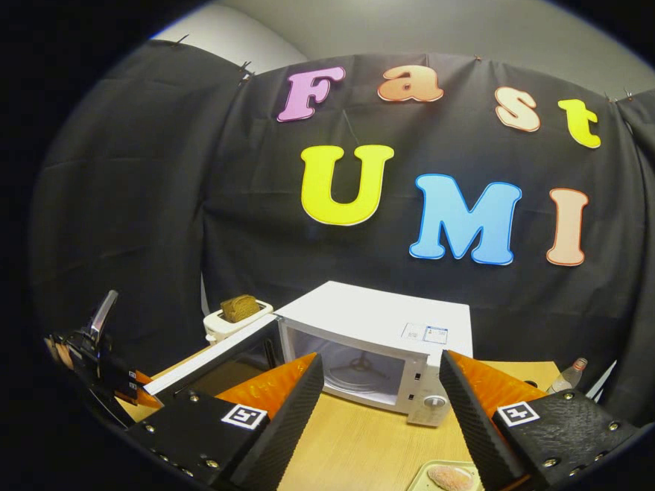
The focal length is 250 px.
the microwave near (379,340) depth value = 38.3cm.
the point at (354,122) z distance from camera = 72.9cm.
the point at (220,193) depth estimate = 92.1cm.
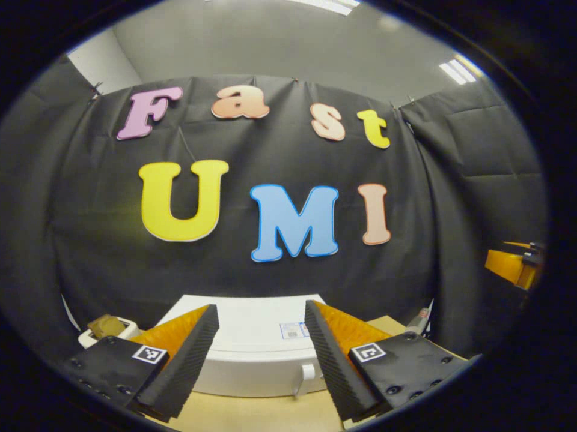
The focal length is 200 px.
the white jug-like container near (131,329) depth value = 33.1cm.
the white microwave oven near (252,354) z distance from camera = 25.6cm.
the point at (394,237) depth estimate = 80.7cm.
